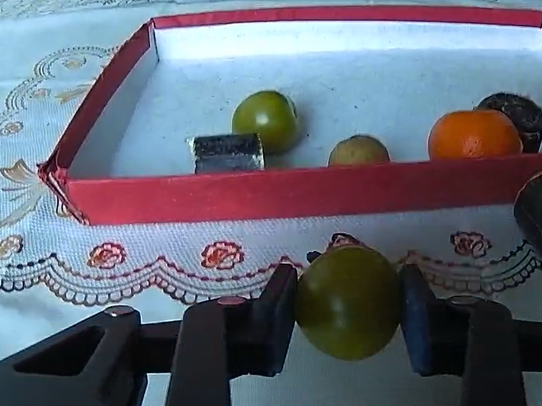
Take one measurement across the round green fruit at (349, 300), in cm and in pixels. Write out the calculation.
Physical size ≈ 3.3 cm
Endpoints: (320, 351), (378, 251)
Size in the image = √((378 − 320)² + (351 − 251)²) = 116 px
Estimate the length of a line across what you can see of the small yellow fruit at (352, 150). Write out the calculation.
Physical size ≈ 2.5 cm
Endpoints: (331, 151), (386, 149)
Size in the image = √((386 − 331)² + (151 − 149)²) = 55 px
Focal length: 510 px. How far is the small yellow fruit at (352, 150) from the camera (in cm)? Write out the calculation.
Distance = focal length × physical size / size in the image = 510 × 2.5 / 55 = 23.2 cm
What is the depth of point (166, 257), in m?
0.203
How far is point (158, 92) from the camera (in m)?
0.321
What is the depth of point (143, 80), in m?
0.328
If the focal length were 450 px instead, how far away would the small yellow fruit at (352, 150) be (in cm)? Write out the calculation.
Distance = focal length × physical size / size in the image = 450 × 2.5 / 55 = 20.5 cm
